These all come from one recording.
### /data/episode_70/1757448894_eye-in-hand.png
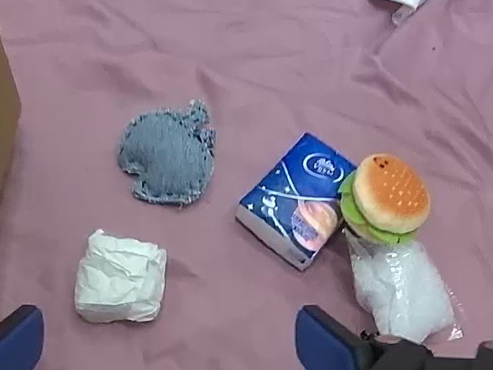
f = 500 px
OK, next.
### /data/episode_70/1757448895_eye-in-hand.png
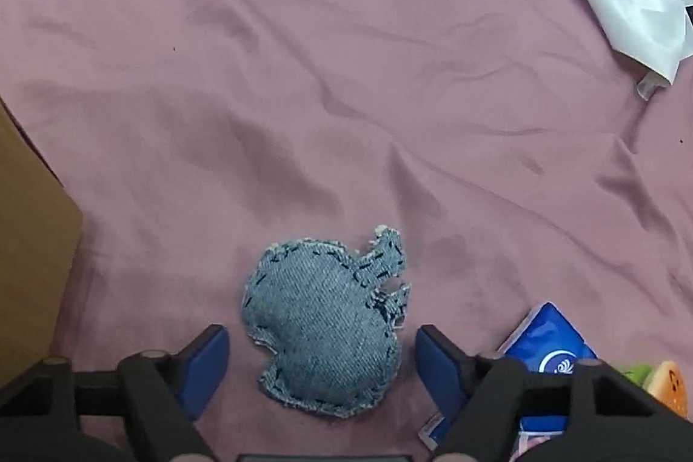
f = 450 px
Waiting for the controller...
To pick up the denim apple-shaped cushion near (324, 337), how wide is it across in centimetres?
5.6
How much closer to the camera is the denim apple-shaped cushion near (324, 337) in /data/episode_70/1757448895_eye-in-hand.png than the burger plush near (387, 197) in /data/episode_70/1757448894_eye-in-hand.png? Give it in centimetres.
10.5
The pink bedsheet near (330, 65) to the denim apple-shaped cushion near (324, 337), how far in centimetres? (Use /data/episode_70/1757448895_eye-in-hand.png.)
12.9
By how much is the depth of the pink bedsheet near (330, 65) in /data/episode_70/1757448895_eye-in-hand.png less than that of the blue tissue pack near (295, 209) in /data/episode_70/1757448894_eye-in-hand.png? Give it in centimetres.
6.9
